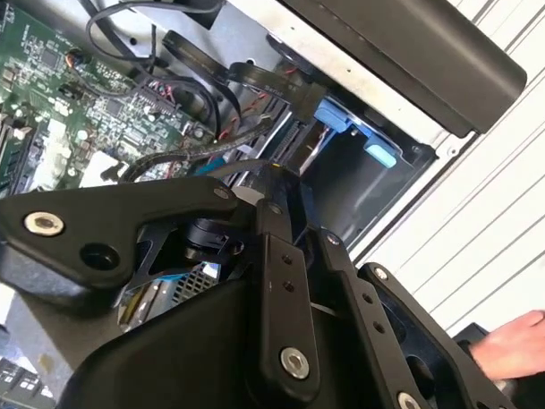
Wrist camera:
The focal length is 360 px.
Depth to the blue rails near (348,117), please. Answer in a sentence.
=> The estimated depth of the blue rails near (348,117) from the camera is 6.9 inches.
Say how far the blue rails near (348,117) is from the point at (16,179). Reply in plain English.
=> Straight-line distance, the blue rails near (348,117) to the point at (16,179): 12.6 inches.
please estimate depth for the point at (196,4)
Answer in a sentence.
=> The point at (196,4) sits 7.7 inches from the camera.
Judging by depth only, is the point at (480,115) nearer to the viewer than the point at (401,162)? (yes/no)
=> yes
